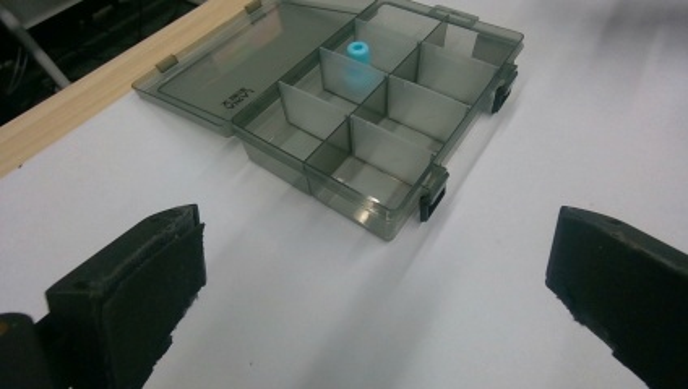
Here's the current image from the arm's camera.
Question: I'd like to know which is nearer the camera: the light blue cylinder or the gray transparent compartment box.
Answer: The gray transparent compartment box.

